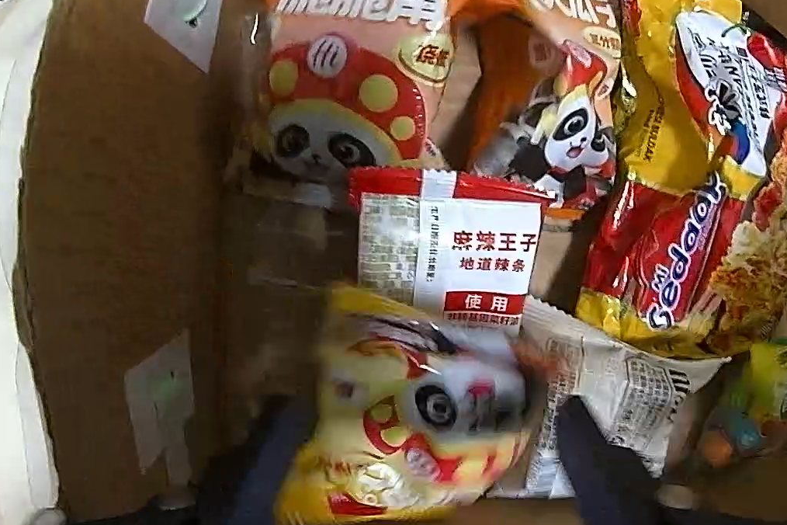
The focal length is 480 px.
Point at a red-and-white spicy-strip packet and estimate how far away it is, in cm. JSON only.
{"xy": [447, 243], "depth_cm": 14.4}
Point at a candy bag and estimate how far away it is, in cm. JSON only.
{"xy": [550, 71], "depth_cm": 13.3}
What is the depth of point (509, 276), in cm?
14.9
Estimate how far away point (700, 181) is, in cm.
15.4
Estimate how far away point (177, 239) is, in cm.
12.3
